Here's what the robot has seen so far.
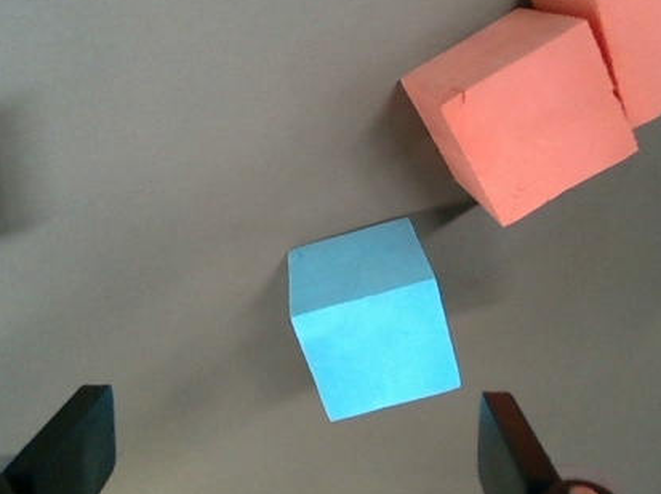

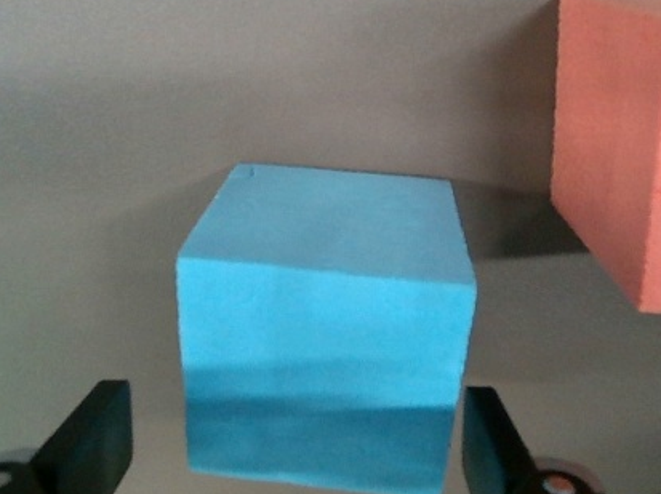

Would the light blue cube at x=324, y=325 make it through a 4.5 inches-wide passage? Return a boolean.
True
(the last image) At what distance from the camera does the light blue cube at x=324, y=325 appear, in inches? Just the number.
5.0
